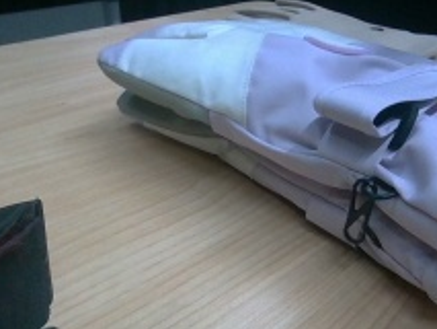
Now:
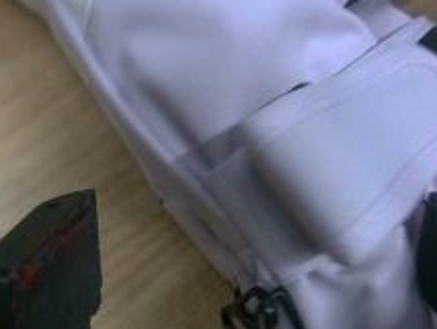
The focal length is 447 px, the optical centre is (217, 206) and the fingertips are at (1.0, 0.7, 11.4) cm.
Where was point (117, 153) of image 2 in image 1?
[274, 208]
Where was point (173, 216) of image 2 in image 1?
[313, 221]
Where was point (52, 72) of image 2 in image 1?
[225, 181]
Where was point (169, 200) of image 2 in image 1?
[309, 206]
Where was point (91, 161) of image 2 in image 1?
[254, 215]
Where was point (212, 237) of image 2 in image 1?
[336, 207]
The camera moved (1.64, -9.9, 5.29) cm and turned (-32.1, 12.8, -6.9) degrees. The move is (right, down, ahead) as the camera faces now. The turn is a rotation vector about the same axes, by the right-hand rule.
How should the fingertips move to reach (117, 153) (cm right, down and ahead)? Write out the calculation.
Same point in image 1: (274, 208)
Lens distortion: small
Without the rotation = (274, 208) rotated by (32.1, -12.8, 6.9) degrees = (189, -70)
Disparity in y = -70 − 153 = -223 px
Pixels from centre = -70 − 206 = -276 px
Depth = (focal length × move down − pixels from centre × move ahead) ÷ disparity = (447 × (-9.9) − (-276) × 5.29) ÷ (-223) = (-4425.3 − (-1460.04)) ÷ (-223) = -2965.26 ÷ (-223) = 13.3 cm
Right of the camera = (x − centre x) × depth ÷ focal length = (117 − 217) × 13.3 ÷ 447 = -3.0 cm
Down from the camera = (y − centre y) × depth ÷ focal length = (153 − 206) × 13.3 ÷ 447 = -1.6 cm
Offset = (right, down, depth) − fingertips = (-3.0, -1.6, 13.3) − (1.0, 0.7, 11.4) = (-4.0, -2.3, 1.9) cm
Would closing now pinch that exact spot? no
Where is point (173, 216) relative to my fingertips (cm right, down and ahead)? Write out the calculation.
Same point in image 1: (313, 221)
Lens distortion: small
Without the rotation = (313, 221) rotated by (32.1, -12.8, 6.9) degrees = (230, -44)
Disparity in y = -44 − 216 = -260 px
Pixels from centre = -44 − 206 = -250 px
Depth = (focal length × move down − pixels from centre × move ahead) ÷ disparity = (447 × (-9.9) − (-250) × 5.29) ÷ (-260) = (-4425.3 − (-1322.5)) ÷ (-260) = -3102.8 ÷ (-260) = 11.9 cm
Right of the camera = (x − centre x) × depth ÷ focal length = (173 − 217) × 11.9 ÷ 447 = -1.2 cm
Down from the camera = (y − centre y) × depth ÷ focal length = (216 − 206) × 11.9 ÷ 447 = 0.3 cm
Offset = (right, down, depth) − fingertips = (-1.2, 0.3, 11.9) − (1.0, 0.7, 11.4) = (-2.2, -0.4, 0.5) cm
Would closing now pinch that exact spot? maybe
